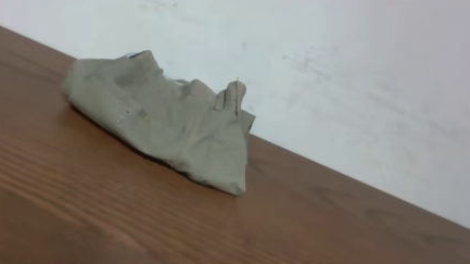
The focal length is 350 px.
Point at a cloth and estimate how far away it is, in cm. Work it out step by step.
Position in the image: (183, 123)
Edges: (67, 78), (247, 142)
Apparent size = √((247 − 67)² + (142 − 78)²) = 191 px
Physical size ≈ 25.0 cm
Distance = focal length × physical size ÷ apparent size = 350 × 25.0 ÷ 191 = 45.8 cm
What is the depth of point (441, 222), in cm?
63.4
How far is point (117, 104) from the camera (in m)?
0.44
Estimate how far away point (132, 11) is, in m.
0.56
